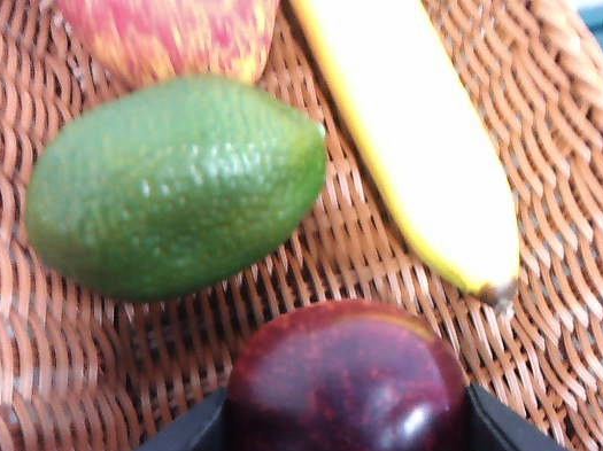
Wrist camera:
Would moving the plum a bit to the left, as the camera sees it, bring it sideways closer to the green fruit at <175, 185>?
yes
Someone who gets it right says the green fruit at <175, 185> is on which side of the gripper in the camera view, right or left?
left
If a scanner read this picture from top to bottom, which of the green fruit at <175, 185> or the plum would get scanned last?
the plum
